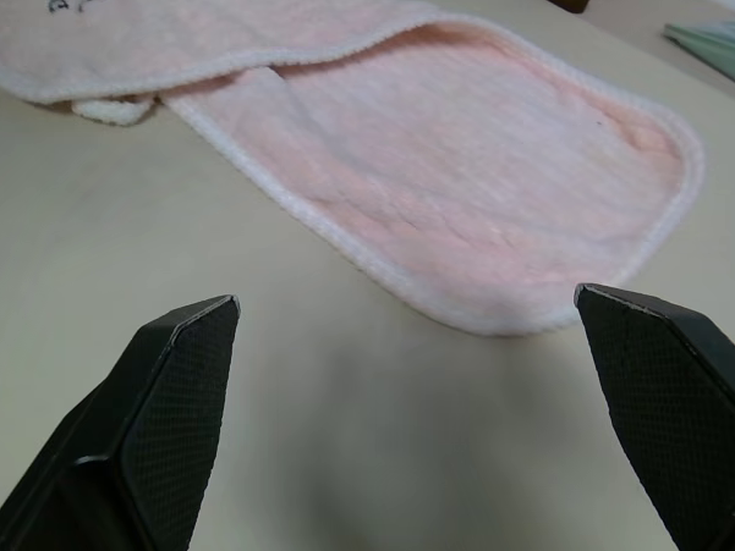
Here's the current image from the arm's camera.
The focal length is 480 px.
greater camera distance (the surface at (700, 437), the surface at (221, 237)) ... the surface at (221, 237)
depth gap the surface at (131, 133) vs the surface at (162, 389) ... 0.158 meters
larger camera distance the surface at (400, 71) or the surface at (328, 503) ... the surface at (400, 71)
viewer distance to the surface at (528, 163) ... 0.260 meters
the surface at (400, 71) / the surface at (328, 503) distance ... 0.252 meters
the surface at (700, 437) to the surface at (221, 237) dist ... 0.169 meters
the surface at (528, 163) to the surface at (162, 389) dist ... 0.239 meters
